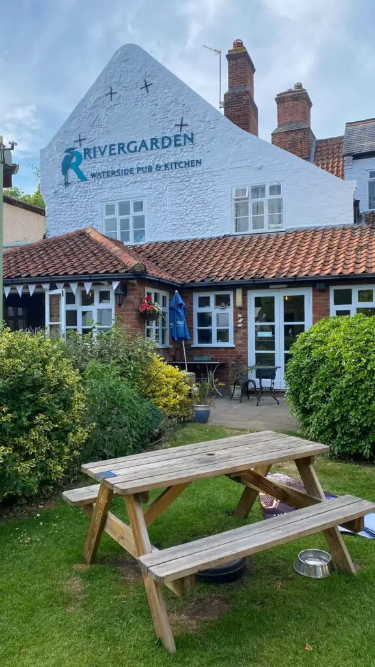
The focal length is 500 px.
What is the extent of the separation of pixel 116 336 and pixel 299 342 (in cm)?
305

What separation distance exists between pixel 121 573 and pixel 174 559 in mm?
1043

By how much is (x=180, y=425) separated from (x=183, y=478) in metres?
5.31

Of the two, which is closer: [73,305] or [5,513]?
[5,513]

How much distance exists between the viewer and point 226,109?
1599 cm

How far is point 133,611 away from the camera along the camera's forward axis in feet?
9.80

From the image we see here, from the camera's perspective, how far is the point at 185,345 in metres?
13.2

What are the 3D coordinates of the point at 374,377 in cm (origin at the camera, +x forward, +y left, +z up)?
(591, -221, -52)

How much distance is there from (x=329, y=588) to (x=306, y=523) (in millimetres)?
494

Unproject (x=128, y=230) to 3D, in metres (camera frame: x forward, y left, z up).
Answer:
(15.95, 1.88, 3.28)

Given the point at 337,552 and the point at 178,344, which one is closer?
the point at 337,552

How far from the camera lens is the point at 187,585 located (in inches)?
104

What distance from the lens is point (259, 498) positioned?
4777mm

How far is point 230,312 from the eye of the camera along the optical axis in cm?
1264

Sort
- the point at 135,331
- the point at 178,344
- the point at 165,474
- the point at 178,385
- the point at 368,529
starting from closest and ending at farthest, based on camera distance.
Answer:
the point at 165,474 < the point at 368,529 < the point at 178,385 < the point at 135,331 < the point at 178,344

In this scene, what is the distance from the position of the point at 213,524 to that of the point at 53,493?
177 centimetres

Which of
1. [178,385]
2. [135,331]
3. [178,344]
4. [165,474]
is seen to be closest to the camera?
[165,474]

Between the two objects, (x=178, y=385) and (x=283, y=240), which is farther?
(x=283, y=240)

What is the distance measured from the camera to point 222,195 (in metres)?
14.8

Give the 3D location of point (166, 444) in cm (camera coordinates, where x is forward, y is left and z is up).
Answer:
(680, 28, -151)

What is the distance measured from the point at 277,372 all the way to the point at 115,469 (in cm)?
933

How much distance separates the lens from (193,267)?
13.1 metres

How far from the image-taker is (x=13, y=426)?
4441 mm
